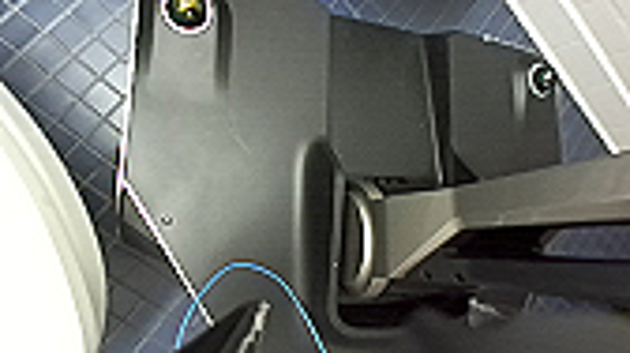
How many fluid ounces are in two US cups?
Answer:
16 fluid ounces.
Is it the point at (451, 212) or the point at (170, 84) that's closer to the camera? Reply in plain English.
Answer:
The point at (451, 212), it seems.
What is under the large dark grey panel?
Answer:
The blue tiled surface.
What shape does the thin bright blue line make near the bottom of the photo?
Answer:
It makes an arch.
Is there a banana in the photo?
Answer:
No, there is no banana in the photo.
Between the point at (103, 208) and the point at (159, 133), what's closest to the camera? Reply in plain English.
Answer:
The point at (159, 133) is nearer the lens.
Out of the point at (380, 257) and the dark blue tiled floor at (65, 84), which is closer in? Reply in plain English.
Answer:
Should be the point at (380, 257).
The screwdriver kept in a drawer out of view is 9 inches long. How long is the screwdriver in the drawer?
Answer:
The screwdriver is 9 inches long.
